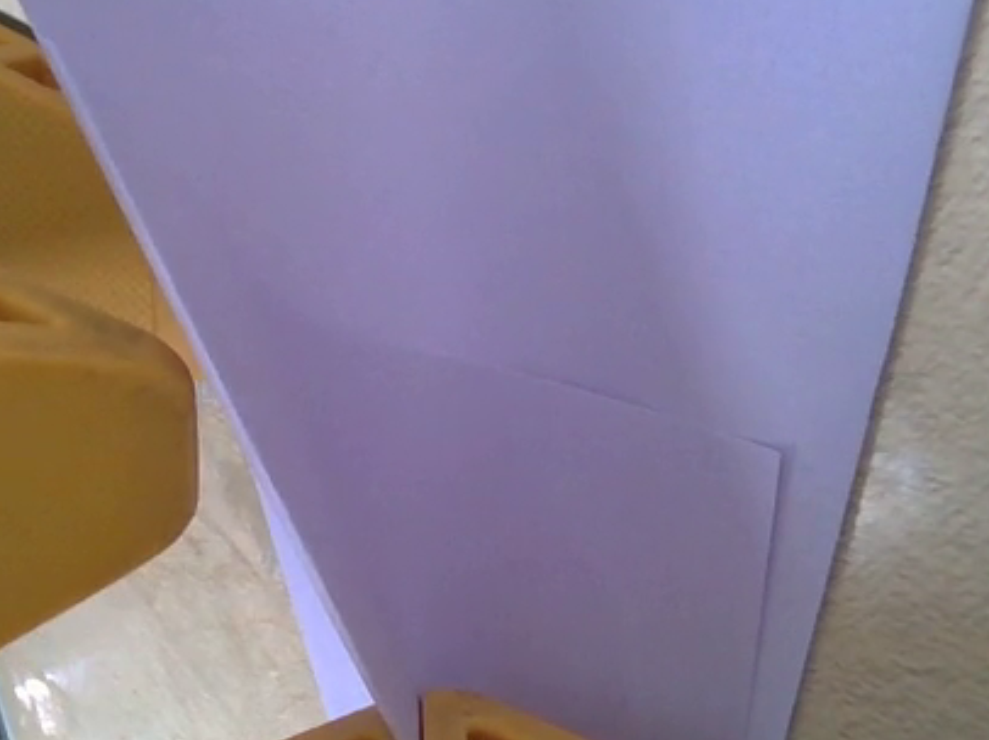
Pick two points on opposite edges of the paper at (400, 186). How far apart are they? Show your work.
Real size: about 7.0 cm
Opposite edges: (79, 105), (896, 313)
Apparent size = sqrt((896 - 79)^2 + (313 - 105)^2) = 843 px
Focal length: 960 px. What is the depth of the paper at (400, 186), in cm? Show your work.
Distance from the camera = focal length * real size / apparent size = 960 * 7.0 / 843 = 8.0 cm
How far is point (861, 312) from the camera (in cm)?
7.1
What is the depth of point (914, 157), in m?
0.066
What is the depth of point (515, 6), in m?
0.089
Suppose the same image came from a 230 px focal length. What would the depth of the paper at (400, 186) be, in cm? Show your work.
Distance from the camera = focal length * real size / apparent size = 230 * 7.0 / 843 = 1.9 cm
